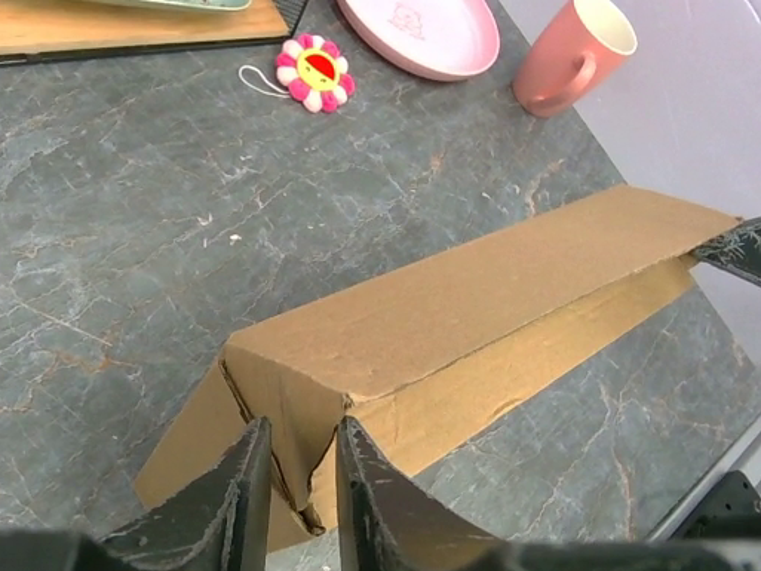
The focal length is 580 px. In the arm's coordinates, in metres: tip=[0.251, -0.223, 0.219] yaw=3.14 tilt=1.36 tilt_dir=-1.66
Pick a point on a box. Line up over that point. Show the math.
Box: pixel (435, 347)
Where the gripper would land: (277, 451)
Gap right in the picture ≈ 0.039 m
Gap up in the picture ≈ 0.028 m
Picture right, in the arm's axes = (cos(yaw), sin(yaw)) = (cos(3.14), sin(3.14)) = (-1.000, 0.002)
Picture up, in the arm's axes = (-sin(yaw), cos(yaw)) = (-0.002, -1.000)
Move = gap right * picture right + gap up * picture up = 0.039 * (-1.000, 0.002) + 0.028 * (-0.002, -1.000) = (-0.039, -0.028) m
Target = tip + move = (0.251, -0.223) + (-0.039, -0.028) = (0.212, -0.251) m
Distance to move = sqrt((-0.039)^2 + (-0.028)^2) = 0.048 m
Lined up before moving (within 0.02 m)? 0.048 >= 0.02, so no
